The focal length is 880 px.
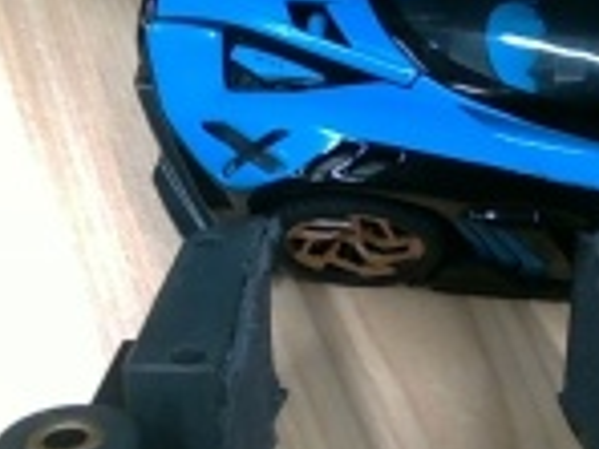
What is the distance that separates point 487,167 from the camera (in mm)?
88

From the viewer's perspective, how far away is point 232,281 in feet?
0.262

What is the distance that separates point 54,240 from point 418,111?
0.057 m

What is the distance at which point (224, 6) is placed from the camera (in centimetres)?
9.9

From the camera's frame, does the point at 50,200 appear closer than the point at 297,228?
No

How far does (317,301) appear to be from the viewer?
0.378 feet

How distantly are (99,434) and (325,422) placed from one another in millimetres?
47

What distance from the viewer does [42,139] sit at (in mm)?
129

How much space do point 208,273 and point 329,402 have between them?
0.035 meters

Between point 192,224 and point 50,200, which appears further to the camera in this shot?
point 50,200

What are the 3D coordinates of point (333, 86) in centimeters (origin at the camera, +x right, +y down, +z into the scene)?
(0.4, -1.5, 9.3)

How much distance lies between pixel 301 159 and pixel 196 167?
1.2 centimetres

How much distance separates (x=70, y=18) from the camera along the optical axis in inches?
5.47

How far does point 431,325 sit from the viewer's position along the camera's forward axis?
113mm

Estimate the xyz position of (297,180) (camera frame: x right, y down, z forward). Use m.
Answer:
(0.000, -0.005, 0.091)

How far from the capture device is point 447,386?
110 millimetres

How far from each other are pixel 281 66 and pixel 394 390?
0.140 feet

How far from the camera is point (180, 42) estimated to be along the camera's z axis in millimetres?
99

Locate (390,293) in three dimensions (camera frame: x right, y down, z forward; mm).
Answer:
(12, 9, 116)
